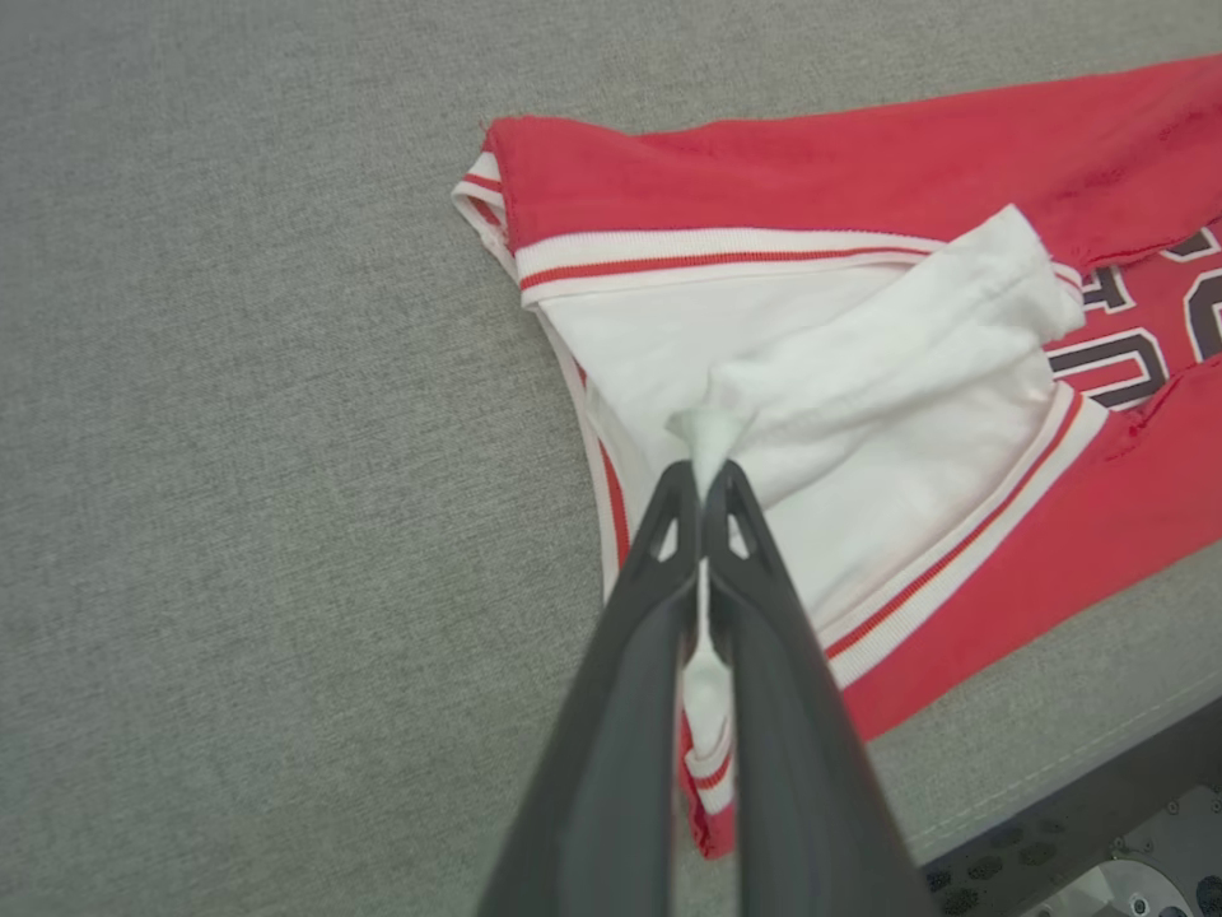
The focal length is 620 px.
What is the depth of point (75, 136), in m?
0.177
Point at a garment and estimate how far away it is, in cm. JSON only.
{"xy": [1022, 377], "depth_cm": 18.4}
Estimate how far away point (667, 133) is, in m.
0.194
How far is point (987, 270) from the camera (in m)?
0.182
